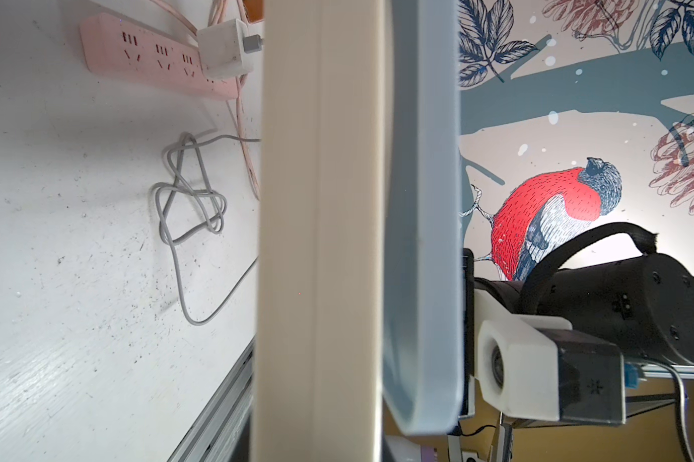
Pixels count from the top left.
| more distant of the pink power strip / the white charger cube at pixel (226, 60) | white charger cube |
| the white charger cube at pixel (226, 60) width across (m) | 0.060 |
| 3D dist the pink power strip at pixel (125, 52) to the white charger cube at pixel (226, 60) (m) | 0.125 |
